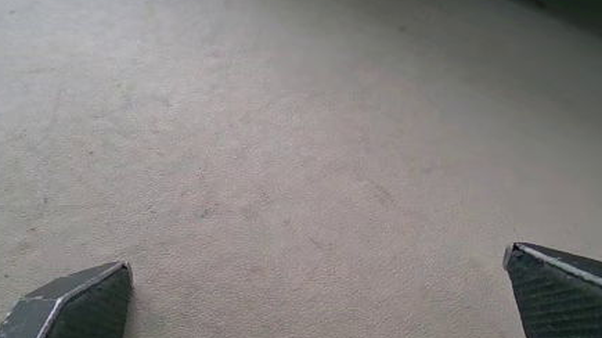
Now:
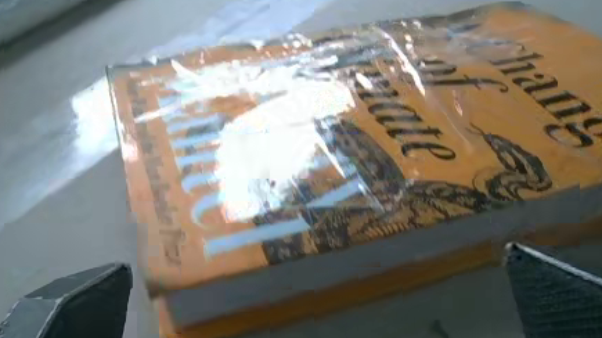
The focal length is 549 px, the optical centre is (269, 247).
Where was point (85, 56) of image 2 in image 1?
out of view
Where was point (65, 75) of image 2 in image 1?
out of view
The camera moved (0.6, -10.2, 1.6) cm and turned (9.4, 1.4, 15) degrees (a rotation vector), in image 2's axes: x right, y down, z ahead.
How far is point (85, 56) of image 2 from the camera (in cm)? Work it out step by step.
In image 1: out of view, so can't triangulate
Depth by eye ≈ 29.8 cm
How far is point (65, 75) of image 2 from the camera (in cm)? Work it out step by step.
In image 1: out of view, so can't triangulate
Depth by eye ≈ 28.3 cm
